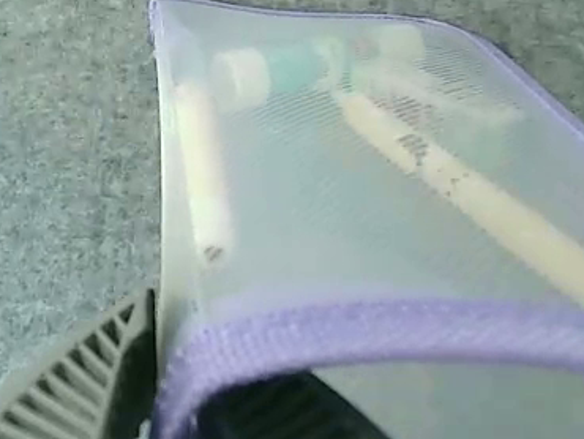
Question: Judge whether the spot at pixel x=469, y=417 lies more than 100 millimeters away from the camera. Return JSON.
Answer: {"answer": true}

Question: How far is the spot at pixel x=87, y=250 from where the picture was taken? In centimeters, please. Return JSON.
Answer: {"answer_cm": 27.7}

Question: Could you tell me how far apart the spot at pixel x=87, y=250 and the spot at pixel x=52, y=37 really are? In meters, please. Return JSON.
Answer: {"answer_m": 0.088}

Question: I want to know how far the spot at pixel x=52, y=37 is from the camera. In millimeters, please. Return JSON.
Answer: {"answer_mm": 279}

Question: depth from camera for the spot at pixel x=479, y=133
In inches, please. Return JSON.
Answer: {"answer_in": 10.6}

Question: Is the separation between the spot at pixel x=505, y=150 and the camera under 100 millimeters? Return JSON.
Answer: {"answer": false}

